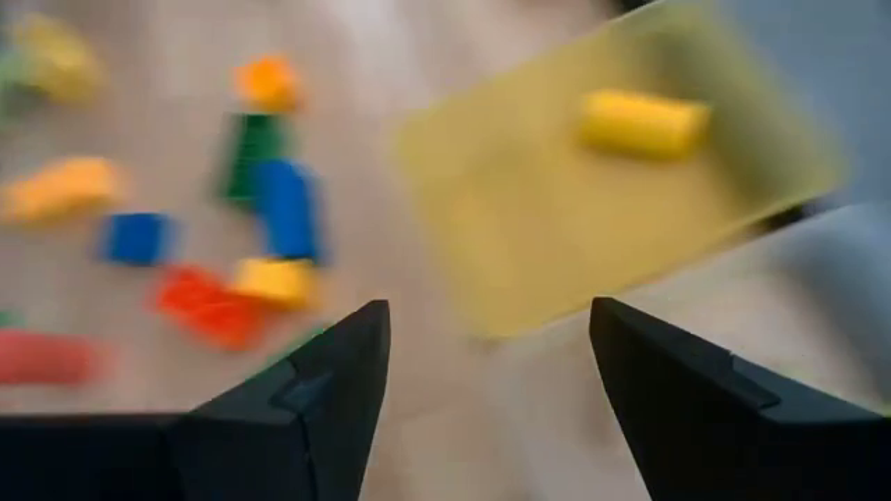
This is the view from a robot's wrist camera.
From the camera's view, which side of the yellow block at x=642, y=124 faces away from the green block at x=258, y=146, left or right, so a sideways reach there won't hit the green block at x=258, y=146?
right
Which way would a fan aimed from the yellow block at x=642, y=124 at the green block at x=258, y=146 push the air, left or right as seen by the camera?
left
